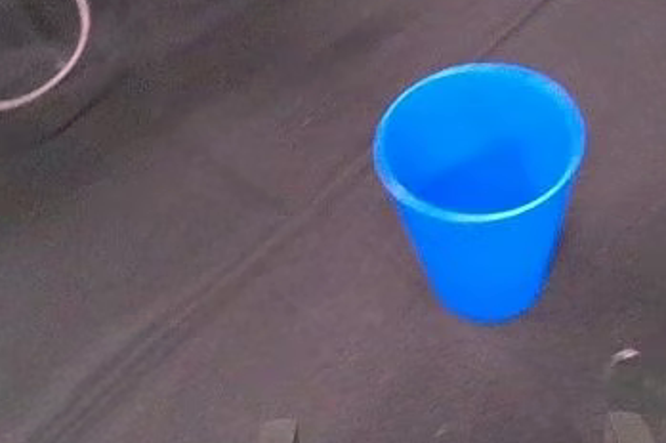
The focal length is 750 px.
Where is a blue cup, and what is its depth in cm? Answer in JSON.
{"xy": [479, 146], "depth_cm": 27.7}
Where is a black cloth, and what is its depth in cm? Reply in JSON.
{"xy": [56, 310], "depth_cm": 31.7}
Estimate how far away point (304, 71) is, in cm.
38.7
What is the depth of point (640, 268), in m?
0.295
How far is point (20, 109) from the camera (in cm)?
39.7
